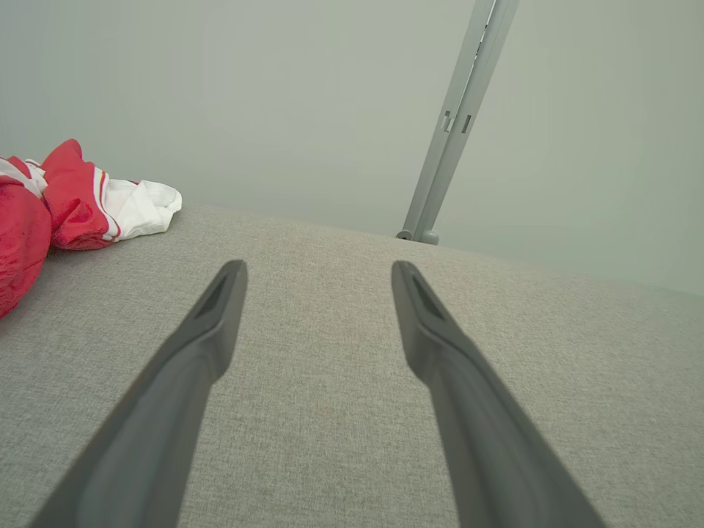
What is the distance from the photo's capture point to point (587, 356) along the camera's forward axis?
1.134ft

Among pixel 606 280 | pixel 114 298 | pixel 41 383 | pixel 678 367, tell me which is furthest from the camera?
pixel 606 280

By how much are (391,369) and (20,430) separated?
235 millimetres

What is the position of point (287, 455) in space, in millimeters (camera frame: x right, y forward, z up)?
(-36, 203, -109)

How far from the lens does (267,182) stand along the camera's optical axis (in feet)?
2.255

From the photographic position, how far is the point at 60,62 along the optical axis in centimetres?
52.6

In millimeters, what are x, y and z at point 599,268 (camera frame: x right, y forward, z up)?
(569, 883, -9)

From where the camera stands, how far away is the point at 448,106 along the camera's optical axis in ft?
2.184

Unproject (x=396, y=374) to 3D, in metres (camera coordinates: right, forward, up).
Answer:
(0.033, 0.278, -0.083)

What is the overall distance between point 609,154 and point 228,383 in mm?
839

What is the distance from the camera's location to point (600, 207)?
80.6 centimetres

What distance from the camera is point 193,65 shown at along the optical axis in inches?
22.28

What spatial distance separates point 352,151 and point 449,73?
0.213 meters

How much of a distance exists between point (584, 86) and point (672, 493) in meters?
0.679

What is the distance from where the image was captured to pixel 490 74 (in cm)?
65.0

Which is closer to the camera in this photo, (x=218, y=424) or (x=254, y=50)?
(x=218, y=424)

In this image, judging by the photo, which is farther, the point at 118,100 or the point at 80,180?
the point at 118,100

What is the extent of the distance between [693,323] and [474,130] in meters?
0.437

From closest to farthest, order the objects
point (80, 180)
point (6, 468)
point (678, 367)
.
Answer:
point (6, 468)
point (80, 180)
point (678, 367)

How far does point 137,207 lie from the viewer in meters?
0.331

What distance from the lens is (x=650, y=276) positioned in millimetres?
915

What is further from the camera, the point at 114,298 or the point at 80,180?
the point at 80,180

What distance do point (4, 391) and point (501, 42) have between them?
787 mm
